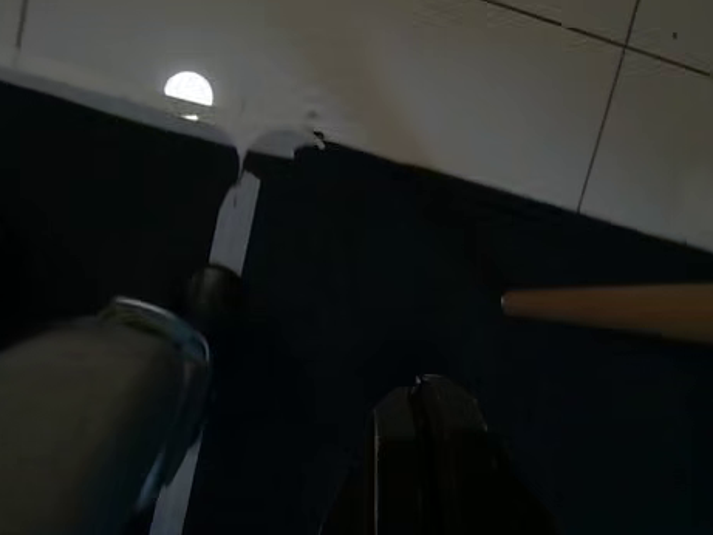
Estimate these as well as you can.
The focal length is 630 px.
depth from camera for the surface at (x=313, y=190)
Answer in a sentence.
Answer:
Relative to the camera, the surface at (x=313, y=190) sits at a depth of 629mm.
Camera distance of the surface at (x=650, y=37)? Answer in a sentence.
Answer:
The photo places the surface at (x=650, y=37) at a depth of 664mm.
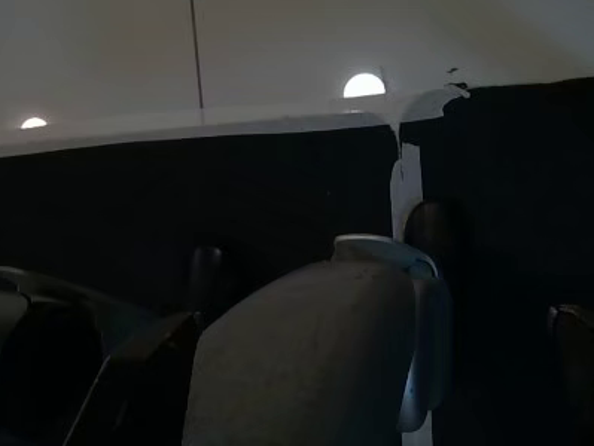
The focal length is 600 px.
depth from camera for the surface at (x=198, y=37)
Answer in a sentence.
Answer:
Relative to the camera, the surface at (x=198, y=37) sits at a depth of 683mm.
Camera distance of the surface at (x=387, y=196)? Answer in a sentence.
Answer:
The photo places the surface at (x=387, y=196) at a depth of 637mm.
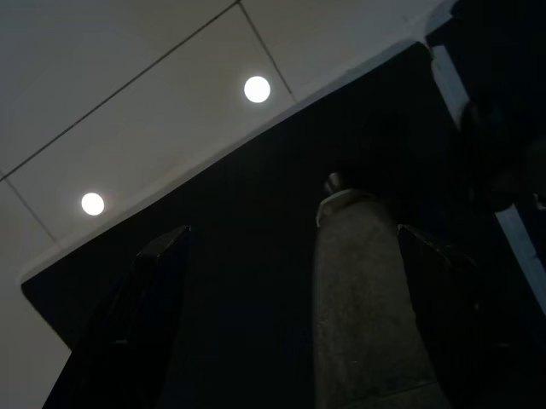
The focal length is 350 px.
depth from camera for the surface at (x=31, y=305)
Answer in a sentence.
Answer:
Relative to the camera, the surface at (x=31, y=305) sits at a depth of 813mm.
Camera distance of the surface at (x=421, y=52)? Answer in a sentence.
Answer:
The photo places the surface at (x=421, y=52) at a depth of 548mm.
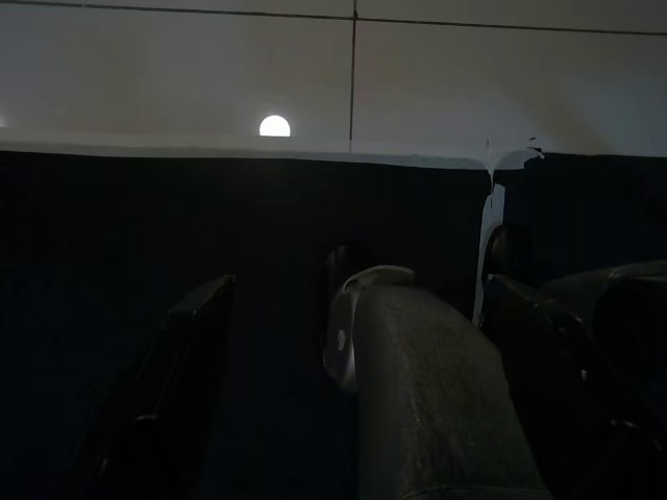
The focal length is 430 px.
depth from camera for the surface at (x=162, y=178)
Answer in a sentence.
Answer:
Relative to the camera, the surface at (x=162, y=178) sits at a depth of 627mm.
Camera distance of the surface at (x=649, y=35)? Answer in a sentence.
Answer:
The photo places the surface at (x=649, y=35) at a depth of 649mm.
